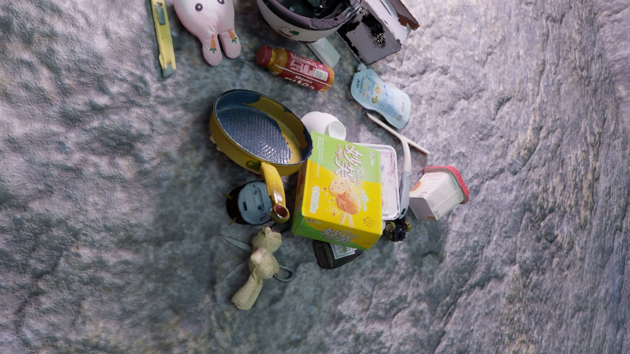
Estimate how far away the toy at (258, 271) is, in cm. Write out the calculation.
Opposite edges: (270, 228), (242, 310)
True size ≈ 15.8 cm
Size in pixels = √((270 − 242)² + (310 − 228)²) = 87 px
Focal length ≈ 450 px
Depth = focal length × true size / size in pixels = 450 × 15.8 / 87 = 81.7 cm
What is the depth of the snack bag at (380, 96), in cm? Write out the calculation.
Opposite edges: (352, 77), (409, 118)
True size ≈ 17.4 cm
Size in pixels = √((409 − 352)² + (118 − 77)²) = 70 px
Depth = focal length × true size / size in pixels = 450 × 17.4 / 70 = 111.9 cm
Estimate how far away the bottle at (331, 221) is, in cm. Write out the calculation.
Opposite edges: (292, 217), (382, 224)
True size ≈ 18.6 cm
Size in pixels = √((382 − 292)² + (224 − 217)²) = 90 px
Depth = focal length × true size / size in pixels = 450 × 18.6 / 90 = 93.0 cm
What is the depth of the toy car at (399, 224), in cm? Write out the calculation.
Opposite edges: (403, 208), (403, 240)
True size ≈ 7.5 cm
Size in pixels = 240 − 208 = 32 px
Depth = focal length × true size / size in pixels = 450 × 7.5 / 32 = 105.5 cm
